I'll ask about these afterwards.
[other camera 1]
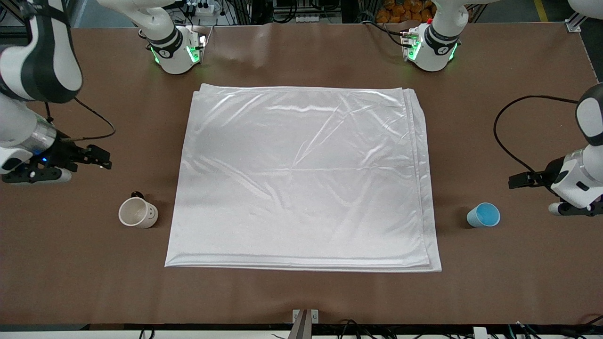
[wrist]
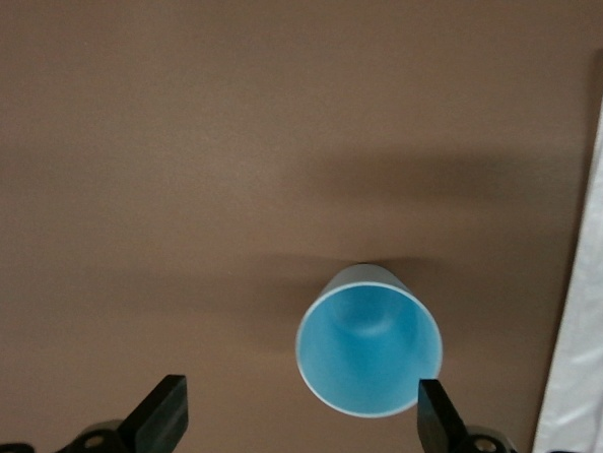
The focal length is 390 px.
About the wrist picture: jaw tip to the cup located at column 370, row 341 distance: 125 millimetres
